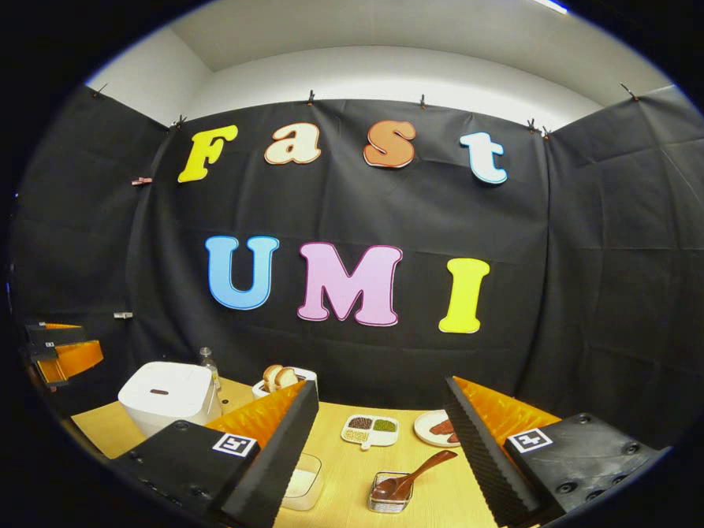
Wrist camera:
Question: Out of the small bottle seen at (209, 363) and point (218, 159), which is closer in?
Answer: The small bottle seen at (209, 363) is closer to the camera.

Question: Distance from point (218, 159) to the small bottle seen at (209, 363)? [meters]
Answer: roughly 0.925m

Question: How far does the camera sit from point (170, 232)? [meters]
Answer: Estimated at 0.844m.

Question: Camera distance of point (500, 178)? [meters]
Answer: Around 0.868m.

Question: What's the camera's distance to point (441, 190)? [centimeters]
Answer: Estimated at 87.8cm.

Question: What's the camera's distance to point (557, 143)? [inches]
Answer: It's roughly 30.7in from the lens.

